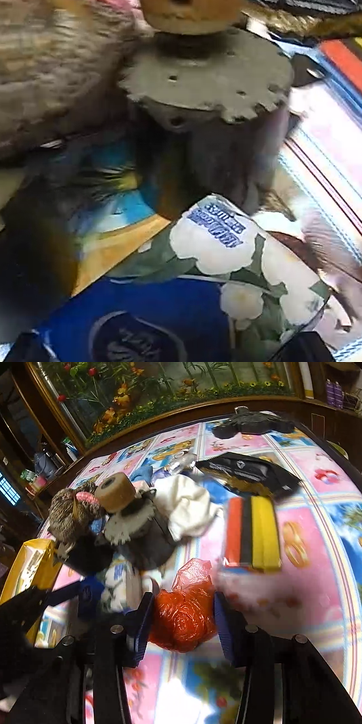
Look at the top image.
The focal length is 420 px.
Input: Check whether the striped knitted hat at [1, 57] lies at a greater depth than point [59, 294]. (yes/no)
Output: no
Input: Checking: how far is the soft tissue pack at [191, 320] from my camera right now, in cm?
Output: Depth: 11.0 centimetres.
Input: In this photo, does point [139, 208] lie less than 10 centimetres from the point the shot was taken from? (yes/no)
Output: no
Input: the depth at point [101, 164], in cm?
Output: Approximately 18.2 centimetres.
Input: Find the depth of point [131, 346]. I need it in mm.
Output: That's 105 millimetres.
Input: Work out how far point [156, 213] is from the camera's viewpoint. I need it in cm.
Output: Approximately 16.4 centimetres.
